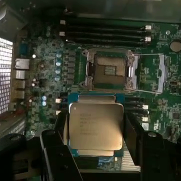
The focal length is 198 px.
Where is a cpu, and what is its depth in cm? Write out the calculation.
Pixel: (96, 124)
Endpoints: (94, 95), (94, 156)
Size in the image = 156 - 95 = 61 px
Real size ≈ 4.4 cm
Depth = focal length · real size / size in the image = 198 · 4.4 / 61 = 14.3 cm
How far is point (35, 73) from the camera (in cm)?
35.6
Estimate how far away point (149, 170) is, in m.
0.075
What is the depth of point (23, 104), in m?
0.346
